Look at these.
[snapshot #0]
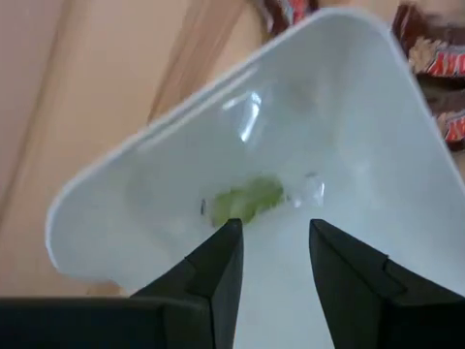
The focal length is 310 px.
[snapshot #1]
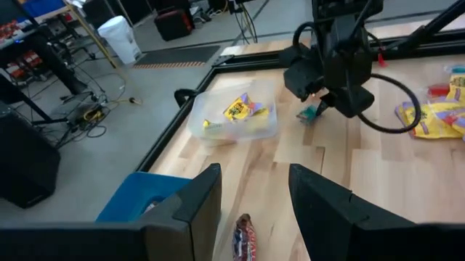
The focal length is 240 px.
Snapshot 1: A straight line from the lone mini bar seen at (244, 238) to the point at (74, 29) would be 5.086 m long.
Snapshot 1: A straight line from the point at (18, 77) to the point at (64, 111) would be 1.776 m long.
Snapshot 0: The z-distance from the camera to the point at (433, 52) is 0.172 m.
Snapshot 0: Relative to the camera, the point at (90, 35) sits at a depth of 0.166 m.
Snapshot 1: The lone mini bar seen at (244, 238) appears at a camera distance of 0.323 m.
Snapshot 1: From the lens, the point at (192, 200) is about 0.070 m away.
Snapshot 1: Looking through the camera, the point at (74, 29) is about 4.080 m away.
